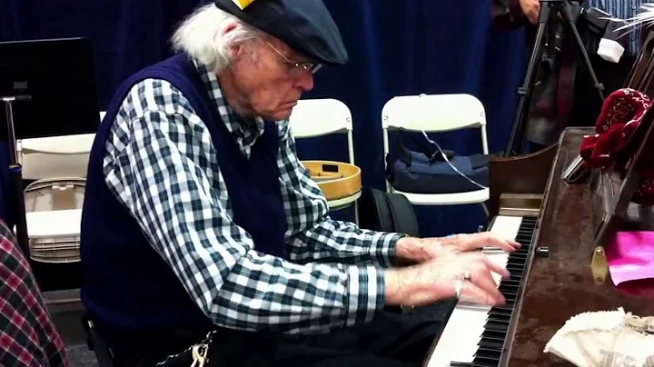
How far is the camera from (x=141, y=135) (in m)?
1.10

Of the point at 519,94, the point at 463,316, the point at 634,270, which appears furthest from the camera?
the point at 519,94

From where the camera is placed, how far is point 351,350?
1.30 metres

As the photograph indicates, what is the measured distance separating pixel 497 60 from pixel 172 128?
2.41 metres

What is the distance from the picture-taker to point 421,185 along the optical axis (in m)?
2.83

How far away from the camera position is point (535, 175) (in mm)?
1613

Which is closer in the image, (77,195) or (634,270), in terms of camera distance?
(634,270)

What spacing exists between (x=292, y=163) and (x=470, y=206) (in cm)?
208

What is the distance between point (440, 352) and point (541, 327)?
0.22 m

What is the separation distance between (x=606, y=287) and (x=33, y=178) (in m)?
2.52

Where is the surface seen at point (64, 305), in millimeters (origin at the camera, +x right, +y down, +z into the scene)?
(-983, 458, 2850)

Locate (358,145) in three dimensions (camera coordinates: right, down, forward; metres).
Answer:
(0.14, -0.17, 3.40)

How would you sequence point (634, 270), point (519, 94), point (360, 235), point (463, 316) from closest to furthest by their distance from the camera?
point (634, 270) → point (463, 316) → point (360, 235) → point (519, 94)

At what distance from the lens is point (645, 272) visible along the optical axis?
0.93 m

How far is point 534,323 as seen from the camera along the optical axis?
0.84 m

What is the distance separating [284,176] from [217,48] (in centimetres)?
35

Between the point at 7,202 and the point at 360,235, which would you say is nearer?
the point at 360,235

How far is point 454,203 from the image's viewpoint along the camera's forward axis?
2787 millimetres

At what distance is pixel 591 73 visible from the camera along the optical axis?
2.45 m

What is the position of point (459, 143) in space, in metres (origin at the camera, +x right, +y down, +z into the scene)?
(0.59, -0.18, 3.38)

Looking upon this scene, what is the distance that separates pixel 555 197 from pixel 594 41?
57.8 inches

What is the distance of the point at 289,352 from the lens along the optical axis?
4.01 ft

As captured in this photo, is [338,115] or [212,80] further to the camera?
[338,115]
